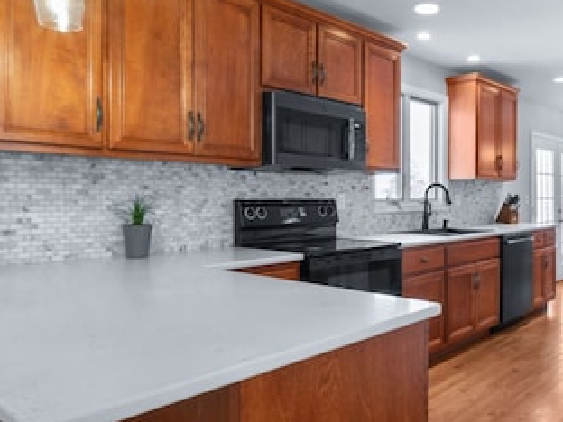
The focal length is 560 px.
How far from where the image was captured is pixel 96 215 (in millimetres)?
2649

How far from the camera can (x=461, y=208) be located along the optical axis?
517cm

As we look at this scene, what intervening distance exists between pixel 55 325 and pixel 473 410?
2.35m

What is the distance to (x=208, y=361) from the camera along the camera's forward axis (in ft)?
3.11

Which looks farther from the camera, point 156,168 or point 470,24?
point 470,24

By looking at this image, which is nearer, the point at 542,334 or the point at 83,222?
the point at 83,222

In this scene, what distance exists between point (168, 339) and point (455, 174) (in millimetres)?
4212

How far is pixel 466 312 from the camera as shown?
13.1ft

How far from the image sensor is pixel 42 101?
7.23 feet

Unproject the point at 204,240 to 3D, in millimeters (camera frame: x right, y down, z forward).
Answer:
(-404, 159, 3080)

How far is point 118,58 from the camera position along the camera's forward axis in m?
2.40

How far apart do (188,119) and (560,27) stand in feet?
9.14

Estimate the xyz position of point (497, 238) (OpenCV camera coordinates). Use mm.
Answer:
(1742, 224, 4390)

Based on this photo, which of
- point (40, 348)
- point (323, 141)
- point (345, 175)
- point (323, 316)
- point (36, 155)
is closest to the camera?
point (40, 348)

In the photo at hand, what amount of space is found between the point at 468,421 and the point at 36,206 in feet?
7.40

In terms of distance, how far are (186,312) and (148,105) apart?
4.57ft

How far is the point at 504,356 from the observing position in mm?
3827

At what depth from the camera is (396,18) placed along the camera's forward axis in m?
3.69

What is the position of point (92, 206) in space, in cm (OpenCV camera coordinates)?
(-85, -2, 264)

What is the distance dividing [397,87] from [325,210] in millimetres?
1013

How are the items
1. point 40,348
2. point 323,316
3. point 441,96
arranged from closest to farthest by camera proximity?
point 40,348, point 323,316, point 441,96

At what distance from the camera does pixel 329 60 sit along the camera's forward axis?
3.35 m

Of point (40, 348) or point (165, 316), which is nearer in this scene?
point (40, 348)
